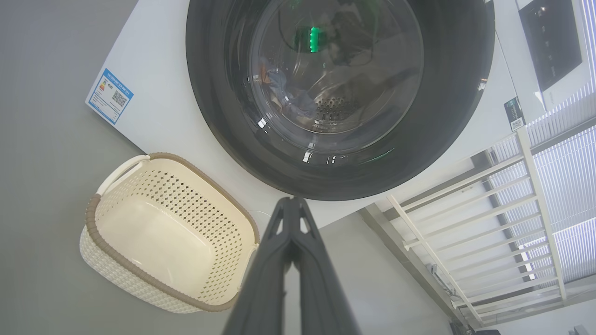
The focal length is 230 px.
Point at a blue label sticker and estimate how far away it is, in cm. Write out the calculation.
Position in the image: (110, 98)
Opposite edges: (96, 85), (124, 108)
Apparent size = sqrt((124 - 96)^2 + (108 - 85)^2) = 36 px
Real size: about 6.8 cm
Depth = focal length * real size / apparent size = 230 * 6.8 / 36 = 43.4 cm
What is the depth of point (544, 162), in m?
1.330
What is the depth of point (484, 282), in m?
2.017
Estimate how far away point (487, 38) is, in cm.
29.7
